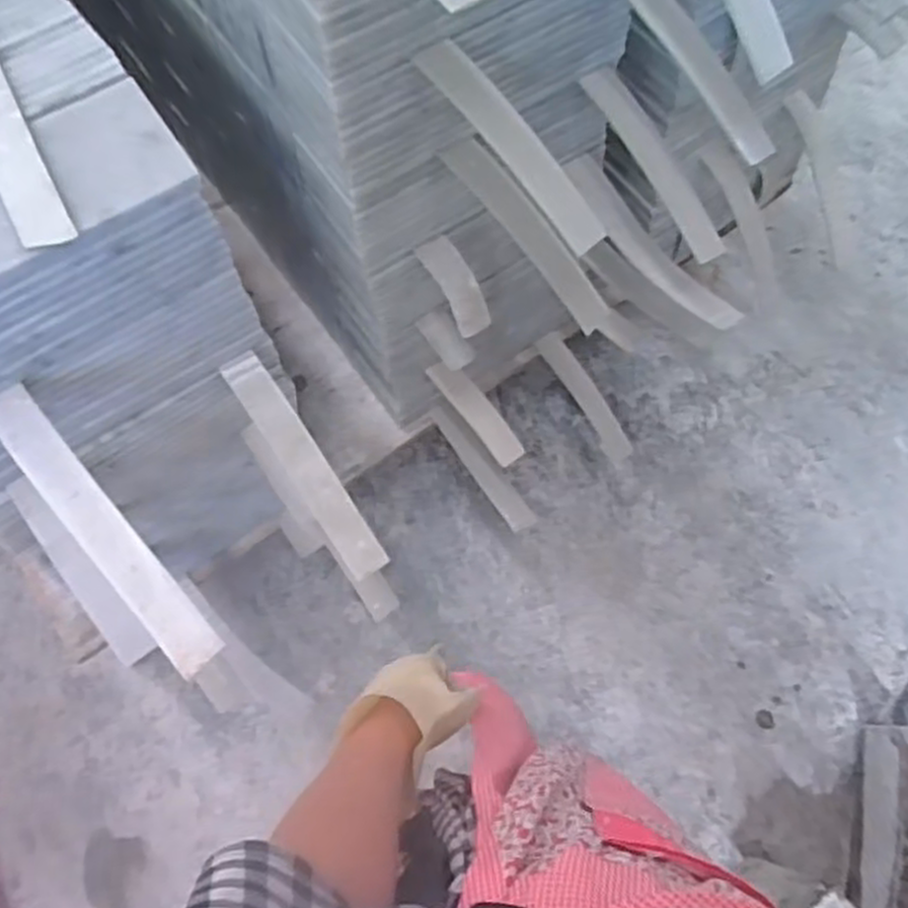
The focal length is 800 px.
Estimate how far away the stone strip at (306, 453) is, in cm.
74.3
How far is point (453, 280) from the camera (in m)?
0.772
